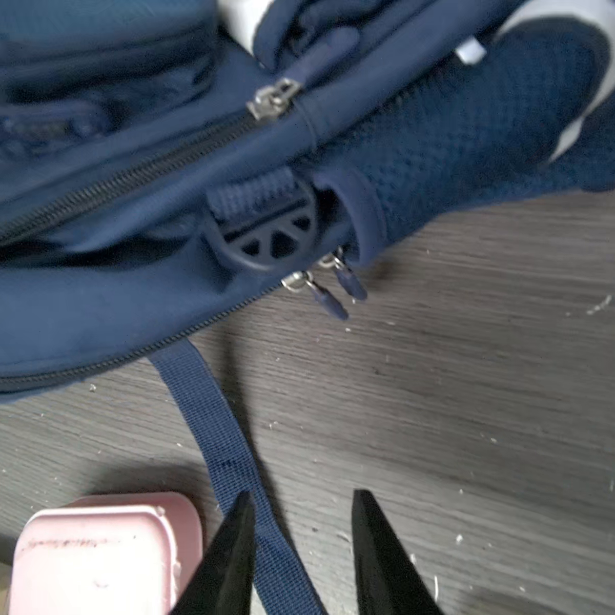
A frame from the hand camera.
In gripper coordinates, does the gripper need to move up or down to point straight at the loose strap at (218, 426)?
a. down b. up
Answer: a
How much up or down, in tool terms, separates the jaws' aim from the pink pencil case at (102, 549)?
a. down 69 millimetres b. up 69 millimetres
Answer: a
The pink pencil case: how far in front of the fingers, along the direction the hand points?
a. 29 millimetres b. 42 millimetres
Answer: a
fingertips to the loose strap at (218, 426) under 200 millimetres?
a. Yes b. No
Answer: a
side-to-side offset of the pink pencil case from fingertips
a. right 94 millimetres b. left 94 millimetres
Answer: b
